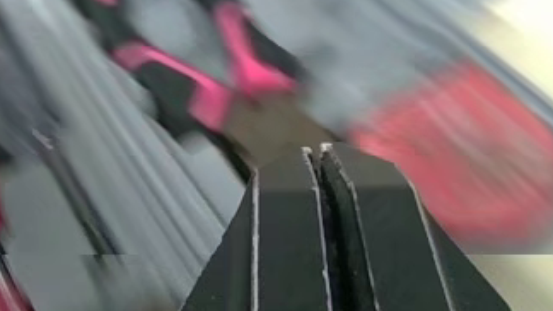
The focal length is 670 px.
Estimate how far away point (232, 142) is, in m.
0.20
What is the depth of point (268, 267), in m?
0.07
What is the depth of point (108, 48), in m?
0.23
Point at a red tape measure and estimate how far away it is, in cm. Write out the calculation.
Location: (492, 171)
Opposite edges: (407, 92), (548, 228)
Apparent span = √((548 - 407)² + (228 - 92)²) = 196 px
Actual span ≈ 6.1 cm
Distance = focal length × actual span / apparent span = 670 × 6.1 / 196 = 20.9 cm
